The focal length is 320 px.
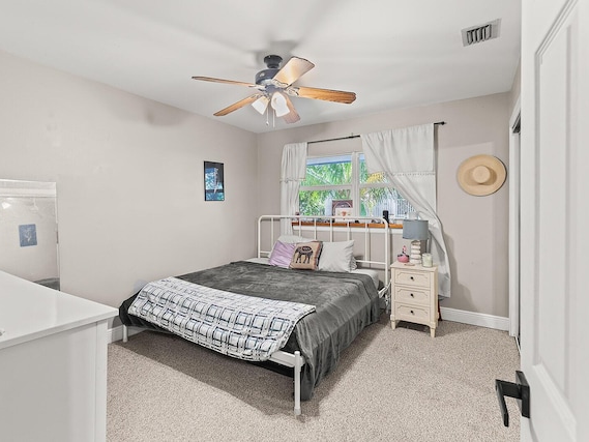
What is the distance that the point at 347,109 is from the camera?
152 inches

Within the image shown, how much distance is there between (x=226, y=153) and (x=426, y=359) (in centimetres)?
341

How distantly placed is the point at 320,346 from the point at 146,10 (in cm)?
244

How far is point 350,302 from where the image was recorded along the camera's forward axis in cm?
292

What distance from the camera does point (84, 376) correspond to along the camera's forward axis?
1.05 meters

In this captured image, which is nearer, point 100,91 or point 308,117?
point 100,91

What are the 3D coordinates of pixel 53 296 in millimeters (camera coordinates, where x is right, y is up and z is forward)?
(-1013, -318, 1329)

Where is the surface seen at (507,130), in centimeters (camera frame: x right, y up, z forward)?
(220, 93, 338)

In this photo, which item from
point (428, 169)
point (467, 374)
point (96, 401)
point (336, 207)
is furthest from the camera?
point (336, 207)

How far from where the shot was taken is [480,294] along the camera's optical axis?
3581 millimetres

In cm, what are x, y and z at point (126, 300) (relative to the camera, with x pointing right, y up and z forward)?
(-160, -76, 304)

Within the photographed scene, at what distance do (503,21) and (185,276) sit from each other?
3.37 metres

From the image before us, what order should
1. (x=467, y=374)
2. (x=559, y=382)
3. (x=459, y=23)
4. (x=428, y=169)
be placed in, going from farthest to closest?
(x=428, y=169)
(x=467, y=374)
(x=459, y=23)
(x=559, y=382)

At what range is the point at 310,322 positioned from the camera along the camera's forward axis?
2286 millimetres

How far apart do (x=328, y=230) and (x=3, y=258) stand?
336cm

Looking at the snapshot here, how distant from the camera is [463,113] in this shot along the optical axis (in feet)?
11.8

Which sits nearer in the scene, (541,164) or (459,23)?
(541,164)

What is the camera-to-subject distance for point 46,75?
2.65m

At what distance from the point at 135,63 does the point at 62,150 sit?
1.00 m

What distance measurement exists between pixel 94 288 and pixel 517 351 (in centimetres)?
391

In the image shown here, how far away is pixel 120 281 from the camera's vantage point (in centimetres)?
322

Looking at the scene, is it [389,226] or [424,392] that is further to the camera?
[389,226]

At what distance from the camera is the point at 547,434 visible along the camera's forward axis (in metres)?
0.59
